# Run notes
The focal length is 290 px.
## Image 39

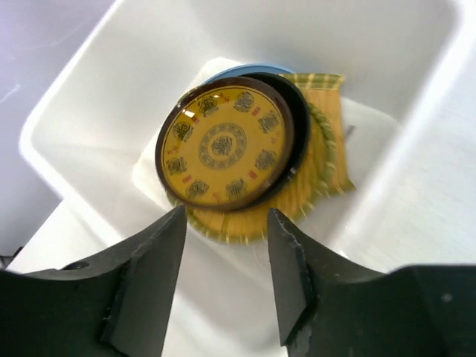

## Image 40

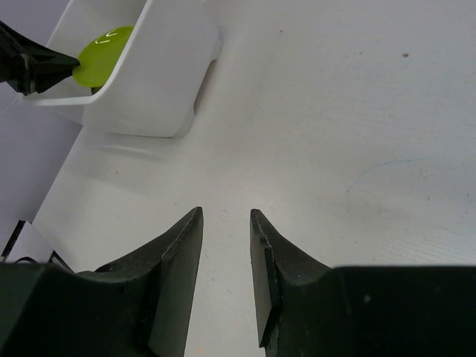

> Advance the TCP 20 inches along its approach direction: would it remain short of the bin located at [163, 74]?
no
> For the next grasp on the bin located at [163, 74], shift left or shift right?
left
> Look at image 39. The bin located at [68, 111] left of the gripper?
yes
